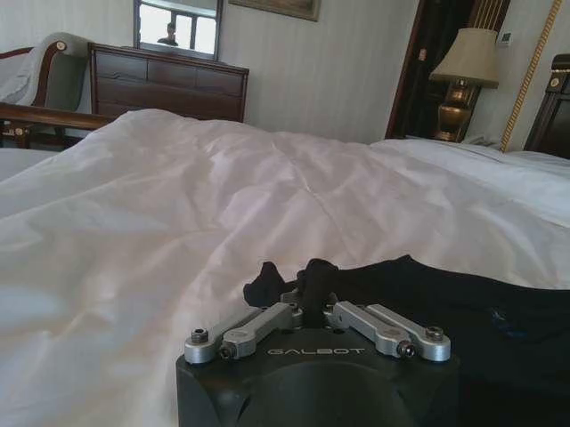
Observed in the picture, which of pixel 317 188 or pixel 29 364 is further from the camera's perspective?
pixel 317 188

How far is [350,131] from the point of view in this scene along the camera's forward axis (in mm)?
3678

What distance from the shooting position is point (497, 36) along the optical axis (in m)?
2.393

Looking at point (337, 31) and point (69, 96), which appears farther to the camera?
point (337, 31)

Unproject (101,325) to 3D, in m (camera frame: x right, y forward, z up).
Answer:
(-0.136, 0.257, -0.079)

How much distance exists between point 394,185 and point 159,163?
21.06 inches

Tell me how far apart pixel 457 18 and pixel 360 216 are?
11.411 feet

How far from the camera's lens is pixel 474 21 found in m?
2.595

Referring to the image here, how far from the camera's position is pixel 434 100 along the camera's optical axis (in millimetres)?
3411

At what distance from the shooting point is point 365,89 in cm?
354.9

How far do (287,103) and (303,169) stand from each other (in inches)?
110.39

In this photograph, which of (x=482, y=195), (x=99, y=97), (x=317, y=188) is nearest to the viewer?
(x=317, y=188)

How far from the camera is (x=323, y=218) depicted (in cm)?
53.7

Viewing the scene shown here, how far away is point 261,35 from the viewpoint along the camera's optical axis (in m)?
3.160

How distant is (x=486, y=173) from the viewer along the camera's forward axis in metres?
1.108

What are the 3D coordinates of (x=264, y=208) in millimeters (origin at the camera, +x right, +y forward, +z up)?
(-35, 545, 15)

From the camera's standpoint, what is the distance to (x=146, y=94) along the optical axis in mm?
2692

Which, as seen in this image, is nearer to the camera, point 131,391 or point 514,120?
point 131,391

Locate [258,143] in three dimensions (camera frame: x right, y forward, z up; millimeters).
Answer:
(-83, 1031, 219)

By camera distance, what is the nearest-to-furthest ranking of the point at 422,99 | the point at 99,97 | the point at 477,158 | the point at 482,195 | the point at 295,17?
1. the point at 482,195
2. the point at 477,158
3. the point at 99,97
4. the point at 295,17
5. the point at 422,99

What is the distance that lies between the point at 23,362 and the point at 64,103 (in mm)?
3034

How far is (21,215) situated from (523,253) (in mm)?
714

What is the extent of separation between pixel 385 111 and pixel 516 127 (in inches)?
64.28
